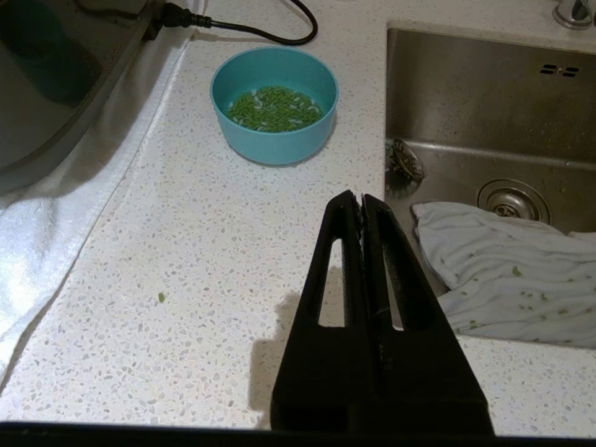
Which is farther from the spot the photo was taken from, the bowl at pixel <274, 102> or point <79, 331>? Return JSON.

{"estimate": "bowl at pixel <274, 102>"}

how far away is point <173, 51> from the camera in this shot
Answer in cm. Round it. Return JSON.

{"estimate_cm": 42}

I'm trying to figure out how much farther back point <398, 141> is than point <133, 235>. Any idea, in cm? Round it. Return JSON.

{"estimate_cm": 30}

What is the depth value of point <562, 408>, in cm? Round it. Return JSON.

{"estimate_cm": 25}

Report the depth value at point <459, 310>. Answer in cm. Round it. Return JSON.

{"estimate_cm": 46}

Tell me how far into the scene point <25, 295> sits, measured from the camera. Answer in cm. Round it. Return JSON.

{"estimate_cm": 28}

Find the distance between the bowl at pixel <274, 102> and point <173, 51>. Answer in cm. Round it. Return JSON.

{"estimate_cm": 13}

